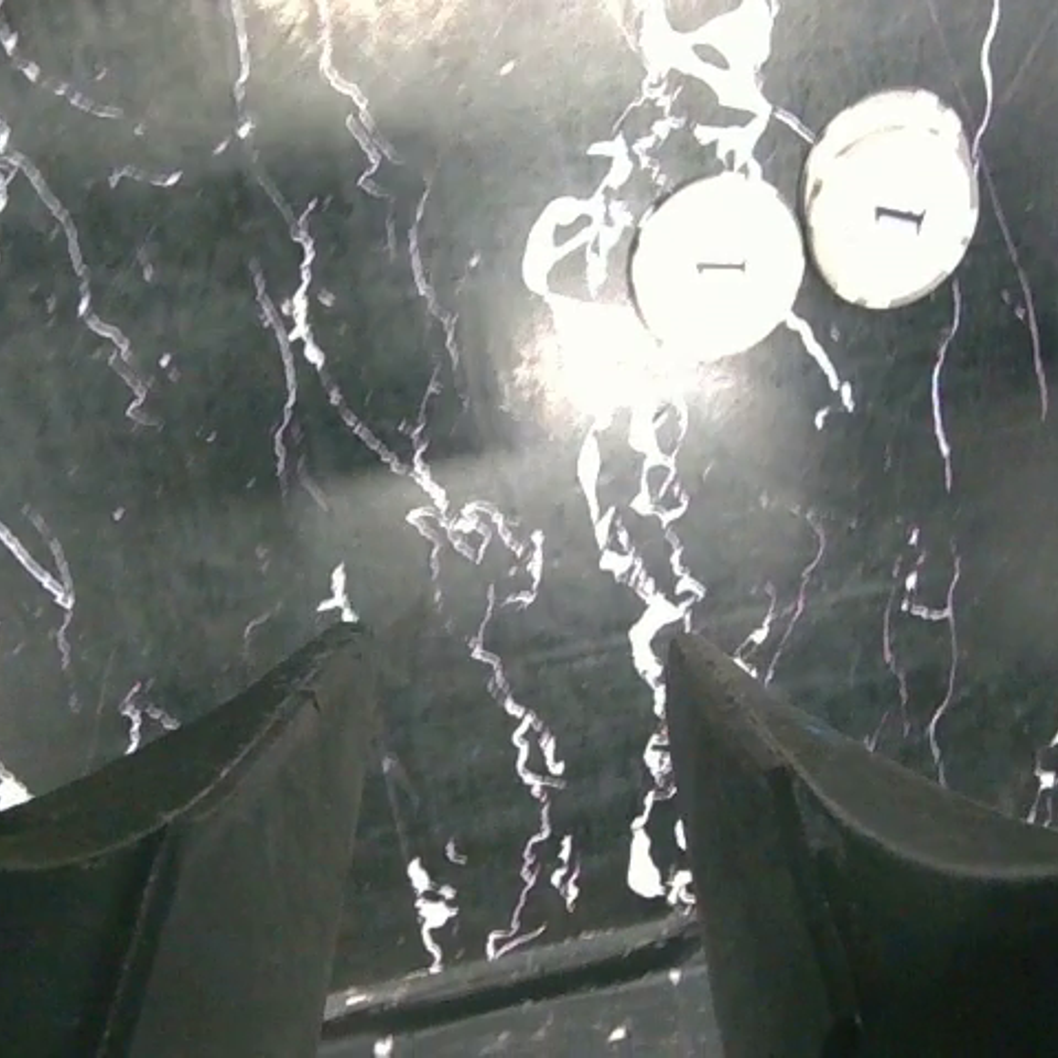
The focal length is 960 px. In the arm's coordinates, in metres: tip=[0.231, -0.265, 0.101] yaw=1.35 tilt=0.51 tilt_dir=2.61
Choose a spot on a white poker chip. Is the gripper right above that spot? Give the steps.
White poker chip: at (893, 208)
Going straight down, the gripper lands at: (458, 476)
Error right in the image ≈ 0.099 m
Error up in the image ≈ 0.061 m
Image right, in the arm's axes = (cos(yaw), sin(yaw)) = (cos(1.35), sin(1.35)) = (0.219, 0.976)
Image up, in the arm's axes = (-sin(yaw), cos(yaw)) = (-0.976, 0.219)
Move = error right × image right + error up × image up = 0.099 × (0.219, 0.976) + 0.061 × (-0.976, 0.219) = (-0.038, 0.110) m
Target = tip + move = (0.231, -0.265) + (-0.038, 0.110) = (0.193, -0.155) m
Distance to move = √((-0.038)² + 0.110²) = 0.116 m
Lined up (within 0.02 m)? 0.116 ≥ 0.02, so no
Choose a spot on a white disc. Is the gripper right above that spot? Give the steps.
White disc: at (719, 258)
Going straight down, the gripper lands at: (458, 476)
Error right in the image ≈ 0.059 m
Error up in the image ≈ 0.050 m
Image right, in the arm's axes = (cos(yaw), sin(yaw)) = (cos(1.35), sin(1.35)) = (0.219, 0.976)
Image up, in the arm's axes = (-sin(yaw), cos(yaw)) = (-0.976, 0.219)
Move = error right × image right + error up × image up = 0.059 × (0.219, 0.976) + 0.050 × (-0.976, 0.219) = (-0.036, 0.069) m
Target = tip + move = (0.231, -0.265) + (-0.036, 0.069) = (0.195, -0.196) m
Distance to move = √((-0.036)² + 0.069²) = 0.078 m
Lined up (within 0.02 m)? 0.078 ≥ 0.02, so no
